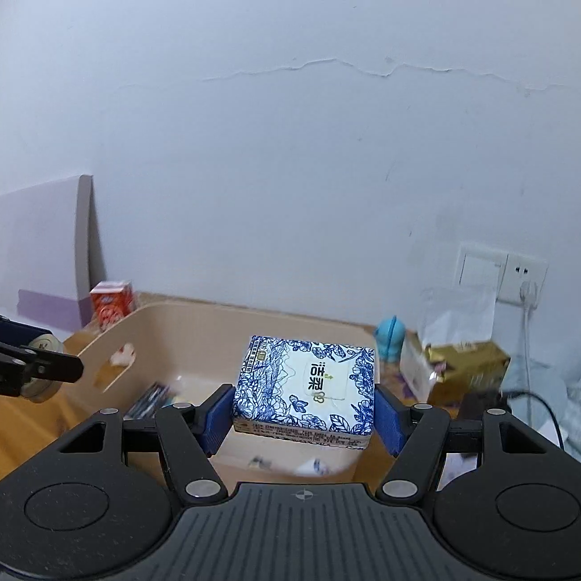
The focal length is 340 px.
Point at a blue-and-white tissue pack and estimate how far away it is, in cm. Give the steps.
Location: (307, 392)
Opposite edges: (237, 384), (373, 399)
Size in the image = √((373 - 237)² + (399 - 384)²) = 137 px
True size ≈ 5.2 cm
Depth = focal length × true size / size in the image = 340 × 5.2 / 137 = 12.9 cm
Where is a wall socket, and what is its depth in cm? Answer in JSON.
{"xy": [521, 269], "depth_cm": 46.7}
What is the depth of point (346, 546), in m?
0.04
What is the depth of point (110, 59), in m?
0.47
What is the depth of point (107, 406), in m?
0.32
